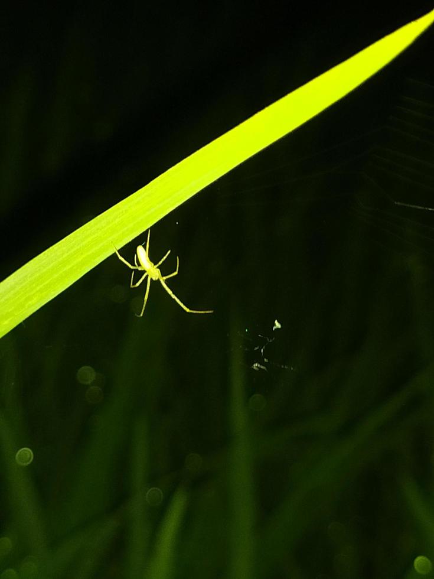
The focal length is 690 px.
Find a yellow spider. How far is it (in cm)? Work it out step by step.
Pixel: (153, 275)
Edge pixels: (114, 248), (211, 313)
Size in pixels = √((211 - 114)² + (313 - 248)²) = 117 px
Actual size ≈ 2.4 cm
Depth = focal length · actual size / size in pixels = 690 · 2.4 / 117 = 14.2 cm
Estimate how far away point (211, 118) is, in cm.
15.6
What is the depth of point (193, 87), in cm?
14.7
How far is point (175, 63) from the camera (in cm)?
15.1
